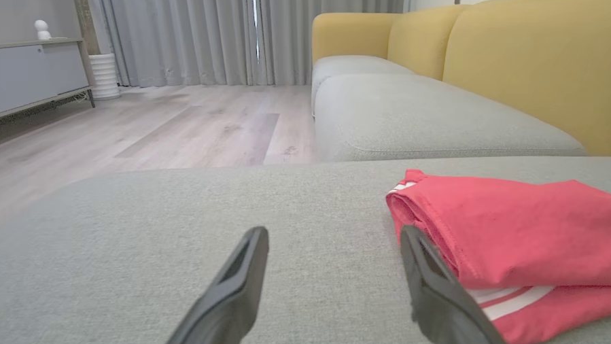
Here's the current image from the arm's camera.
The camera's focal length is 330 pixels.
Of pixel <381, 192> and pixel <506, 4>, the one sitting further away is pixel <506, 4>.
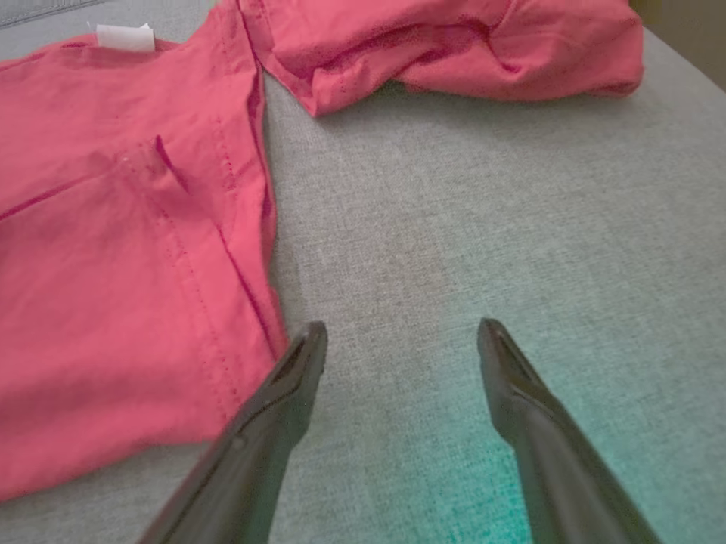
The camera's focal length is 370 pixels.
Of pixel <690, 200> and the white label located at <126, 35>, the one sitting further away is the white label located at <126, 35>.
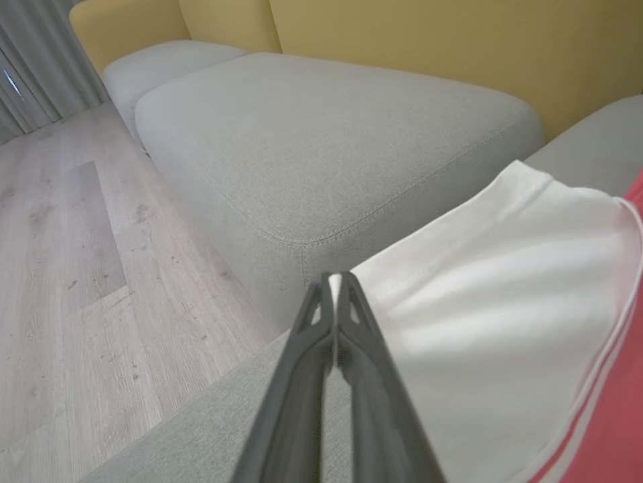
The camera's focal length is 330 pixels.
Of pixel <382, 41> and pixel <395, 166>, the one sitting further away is pixel <382, 41>.
